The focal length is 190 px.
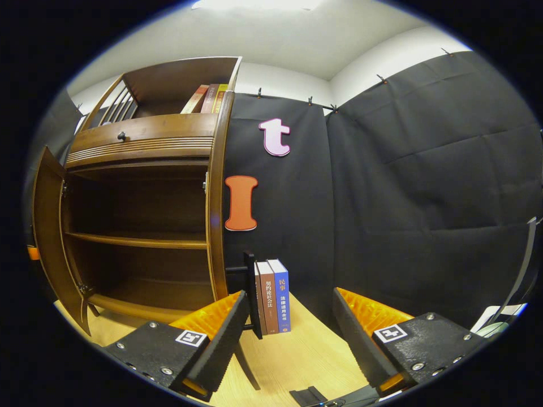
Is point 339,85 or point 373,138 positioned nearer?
point 373,138

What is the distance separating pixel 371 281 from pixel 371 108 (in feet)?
3.805

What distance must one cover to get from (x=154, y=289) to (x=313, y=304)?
0.925 meters

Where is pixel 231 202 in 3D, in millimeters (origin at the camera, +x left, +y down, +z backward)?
(222, -9, -970)

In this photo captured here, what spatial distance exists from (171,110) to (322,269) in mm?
1398

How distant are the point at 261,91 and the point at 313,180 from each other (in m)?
0.947

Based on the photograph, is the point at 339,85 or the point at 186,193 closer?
the point at 186,193

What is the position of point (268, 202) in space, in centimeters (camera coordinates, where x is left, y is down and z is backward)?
(1.8, -0.5, -101.9)

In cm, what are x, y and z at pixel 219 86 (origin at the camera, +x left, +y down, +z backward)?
(25.0, -60.6, -63.4)

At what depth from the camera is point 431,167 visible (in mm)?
531

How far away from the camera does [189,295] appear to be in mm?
604

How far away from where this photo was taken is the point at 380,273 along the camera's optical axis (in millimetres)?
716

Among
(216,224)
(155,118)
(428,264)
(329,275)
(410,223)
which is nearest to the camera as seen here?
(216,224)

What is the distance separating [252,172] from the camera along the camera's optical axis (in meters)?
1.023

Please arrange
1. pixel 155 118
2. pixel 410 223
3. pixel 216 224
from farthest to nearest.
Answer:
pixel 410 223 > pixel 155 118 > pixel 216 224

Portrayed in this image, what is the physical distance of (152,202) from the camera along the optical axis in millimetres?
703

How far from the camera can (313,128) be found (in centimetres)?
116.8

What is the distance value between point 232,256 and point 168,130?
78.4 centimetres

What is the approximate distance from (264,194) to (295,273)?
21.76 inches

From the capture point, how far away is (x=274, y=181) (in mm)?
1044

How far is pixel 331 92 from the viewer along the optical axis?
2.065m

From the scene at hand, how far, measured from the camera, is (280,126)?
110.9 cm

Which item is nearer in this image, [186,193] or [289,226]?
[186,193]
